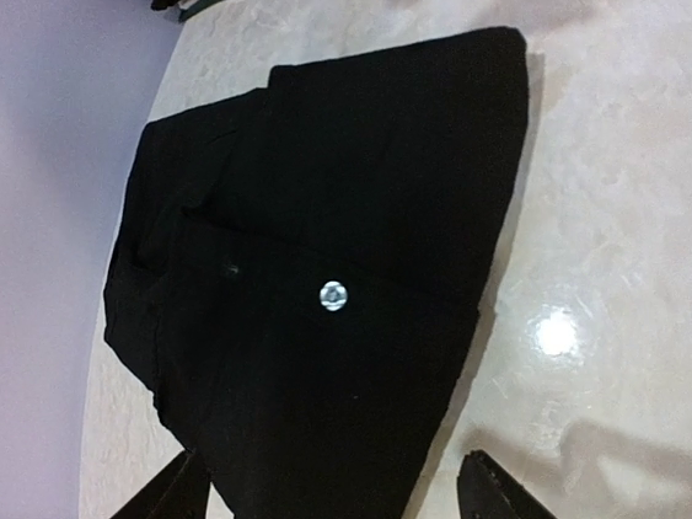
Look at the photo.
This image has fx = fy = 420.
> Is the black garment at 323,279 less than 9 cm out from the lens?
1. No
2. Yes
1
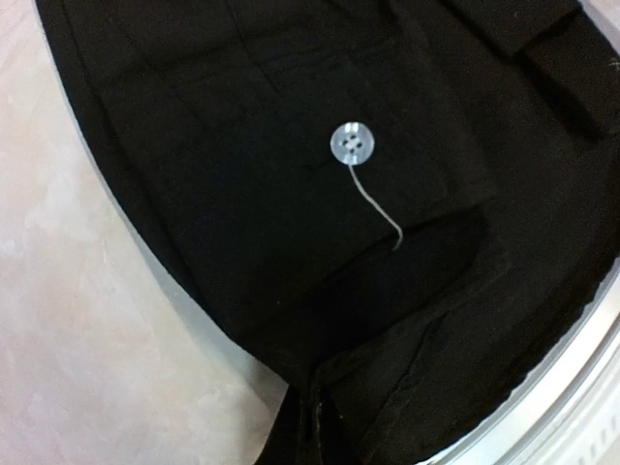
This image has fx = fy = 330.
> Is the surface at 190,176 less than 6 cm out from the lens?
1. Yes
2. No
2
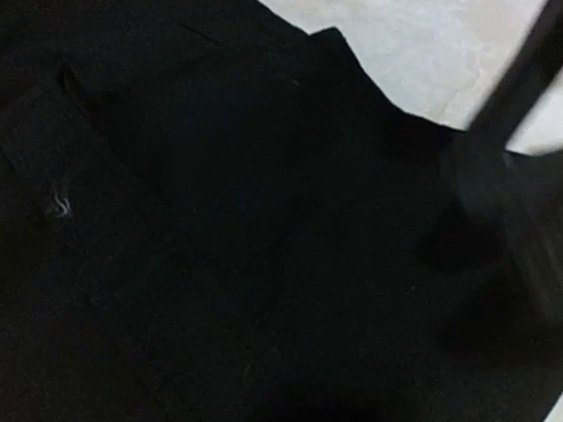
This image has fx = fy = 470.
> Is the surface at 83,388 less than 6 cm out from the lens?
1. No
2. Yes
1
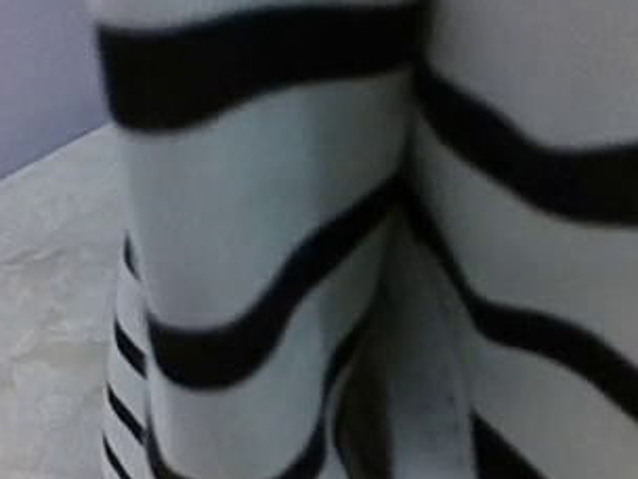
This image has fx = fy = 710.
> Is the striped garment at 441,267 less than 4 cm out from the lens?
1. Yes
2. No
2
